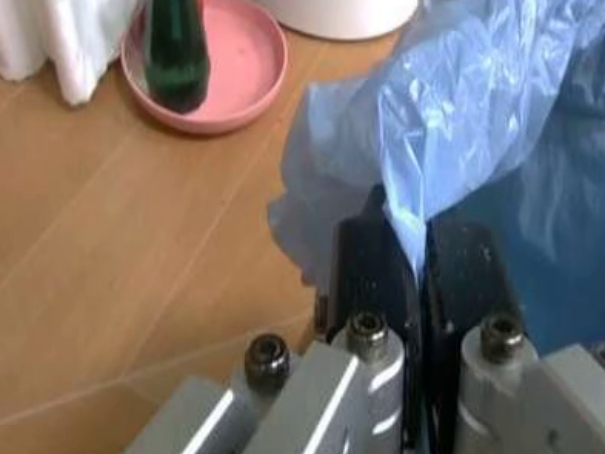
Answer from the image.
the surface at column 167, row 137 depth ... 61.9cm
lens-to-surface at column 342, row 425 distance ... 7.9cm
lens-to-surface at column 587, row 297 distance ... 24.4cm
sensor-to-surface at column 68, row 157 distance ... 58.9cm
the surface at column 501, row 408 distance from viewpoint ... 8.2cm
